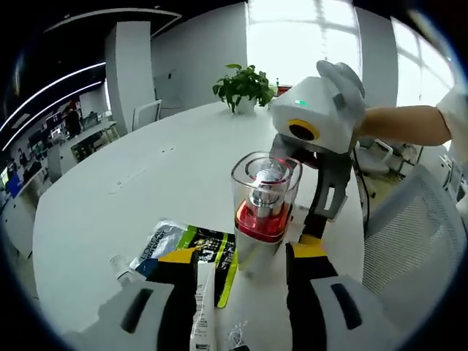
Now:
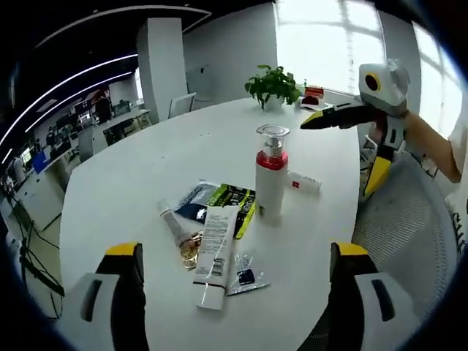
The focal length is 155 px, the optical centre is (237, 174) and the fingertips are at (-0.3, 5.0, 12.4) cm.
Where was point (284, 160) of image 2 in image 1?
[282, 227]
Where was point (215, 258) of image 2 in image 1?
[197, 344]
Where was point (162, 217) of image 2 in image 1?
[120, 282]
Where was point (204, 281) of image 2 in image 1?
out of view
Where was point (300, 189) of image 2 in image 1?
[295, 222]
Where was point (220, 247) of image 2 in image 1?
[200, 330]
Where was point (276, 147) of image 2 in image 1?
[269, 205]
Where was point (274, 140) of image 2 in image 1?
[269, 195]
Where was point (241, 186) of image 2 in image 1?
[215, 230]
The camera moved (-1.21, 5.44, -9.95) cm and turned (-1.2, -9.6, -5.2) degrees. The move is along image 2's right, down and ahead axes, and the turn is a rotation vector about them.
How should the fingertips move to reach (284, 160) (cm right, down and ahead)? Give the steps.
Match in image 1: (282, 227)
Lens distortion: small
Corrected for the turn = (282, 227) rotated by (1.2, 9.6, 5.2) degrees = (306, 232)
Shift in y = 232 − 160 = 72 px
Pixels from centre = 232 − 174 = 58 px
Depth = (focal length × move down − pixels from centre × move ahead) ÷ shift = (155 × 5.44 − 58 × (-9.95)) ÷ 72 = (843.2 − (-577.1)) ÷ 72 = 1420.3 ÷ 72 = 19.7 cm
Right of the camera ≈ 6.2 cm
Down from the camera ≈ -1.9 cm
From the fingertips = (right, down, depth) − fingertips = (6.2, -1.9, 19.7) − (-0.3, 5.0, 12.4) = (6.5, -6.9, 7.3) cm
Between the fingers? no
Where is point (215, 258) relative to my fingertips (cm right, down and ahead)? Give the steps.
Match in image 1: (197, 344)
Lens distortion: too large to triangulate
Estimated depth ≈ 18.8 cm
Right of the camera ≈ -3.0 cm
Down from the camera ≈ 11.4 cm
From the fingertips = (right, down, depth) − fingertips = (-3.0, 11.4, 18.8) − (-0.3, 5.0, 12.4) = (-2.7, 6.4, 6.4) cm
Between the fingers? no
